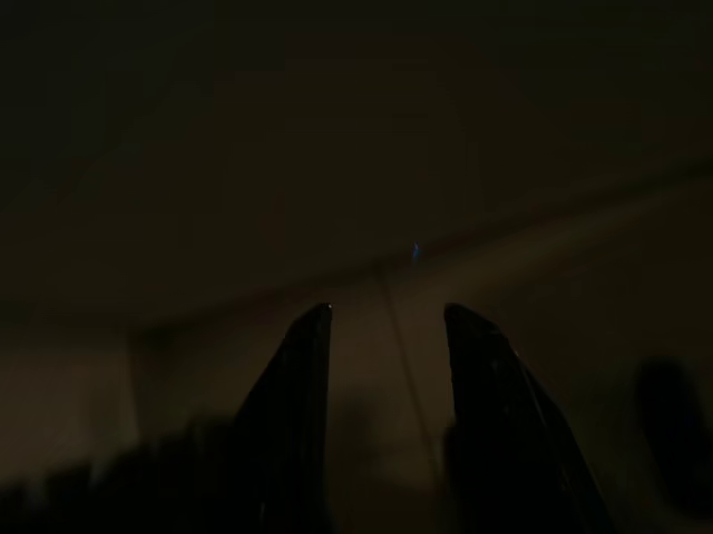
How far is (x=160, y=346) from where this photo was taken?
2.617ft

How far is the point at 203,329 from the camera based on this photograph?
788 millimetres

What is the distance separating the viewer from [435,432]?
639 millimetres

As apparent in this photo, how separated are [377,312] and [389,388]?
0.379ft

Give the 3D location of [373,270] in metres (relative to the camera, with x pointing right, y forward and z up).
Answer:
(0.026, 0.705, -0.002)

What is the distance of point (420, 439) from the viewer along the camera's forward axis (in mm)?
637

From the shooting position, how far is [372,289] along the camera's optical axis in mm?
695

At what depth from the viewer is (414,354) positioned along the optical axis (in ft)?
2.181

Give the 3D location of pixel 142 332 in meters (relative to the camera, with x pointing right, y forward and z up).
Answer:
(-0.380, 0.784, -0.111)

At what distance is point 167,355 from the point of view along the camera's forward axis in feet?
2.611

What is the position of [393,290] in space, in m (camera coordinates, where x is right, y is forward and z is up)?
(0.057, 0.690, -0.033)

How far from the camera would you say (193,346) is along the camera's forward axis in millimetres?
790

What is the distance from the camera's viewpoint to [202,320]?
792 millimetres

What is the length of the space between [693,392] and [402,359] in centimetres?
39.0
